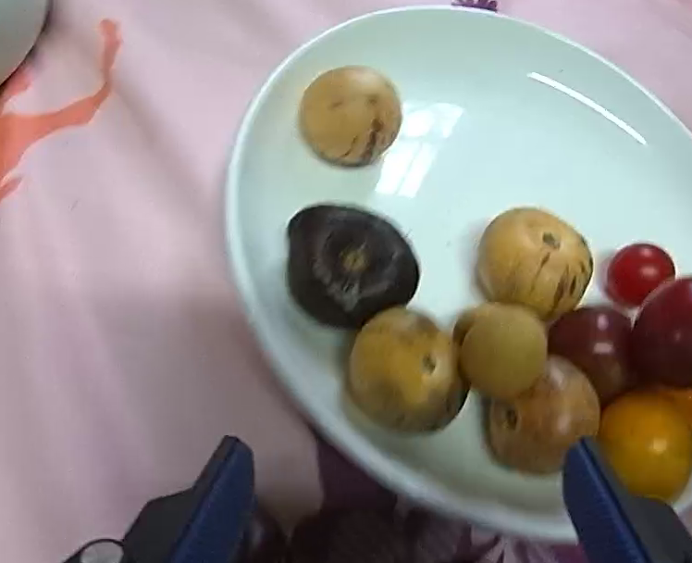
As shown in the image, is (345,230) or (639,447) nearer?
(639,447)

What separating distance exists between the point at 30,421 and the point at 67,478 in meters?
0.024

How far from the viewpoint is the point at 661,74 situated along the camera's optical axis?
1.056ft

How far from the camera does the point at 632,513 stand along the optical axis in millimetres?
80

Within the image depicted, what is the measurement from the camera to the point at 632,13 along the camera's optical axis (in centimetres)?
35.1

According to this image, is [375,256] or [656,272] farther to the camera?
[656,272]

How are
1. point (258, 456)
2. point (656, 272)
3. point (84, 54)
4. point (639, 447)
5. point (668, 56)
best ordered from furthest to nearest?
point (668, 56), point (84, 54), point (656, 272), point (258, 456), point (639, 447)

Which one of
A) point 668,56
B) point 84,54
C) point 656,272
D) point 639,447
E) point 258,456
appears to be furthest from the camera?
point 668,56

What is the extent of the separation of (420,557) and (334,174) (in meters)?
0.154

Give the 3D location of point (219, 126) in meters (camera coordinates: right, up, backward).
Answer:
(-0.056, 0.067, -0.237)

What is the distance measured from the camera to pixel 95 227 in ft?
0.691

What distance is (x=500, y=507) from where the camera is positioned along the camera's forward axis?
0.166m

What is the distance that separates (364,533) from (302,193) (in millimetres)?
131

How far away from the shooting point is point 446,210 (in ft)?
0.796

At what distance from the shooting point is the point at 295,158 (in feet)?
0.748

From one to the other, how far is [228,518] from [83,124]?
0.659 ft

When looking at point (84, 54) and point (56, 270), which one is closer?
point (56, 270)

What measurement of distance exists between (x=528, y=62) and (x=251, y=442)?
0.766 ft

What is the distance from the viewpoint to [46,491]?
164mm

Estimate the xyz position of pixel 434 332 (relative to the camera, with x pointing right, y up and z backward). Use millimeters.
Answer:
(28, -16, -181)

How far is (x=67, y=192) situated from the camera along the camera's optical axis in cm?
21.4

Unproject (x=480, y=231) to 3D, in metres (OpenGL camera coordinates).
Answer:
(0.058, 0.022, -0.242)

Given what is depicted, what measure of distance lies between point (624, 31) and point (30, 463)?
0.416 metres
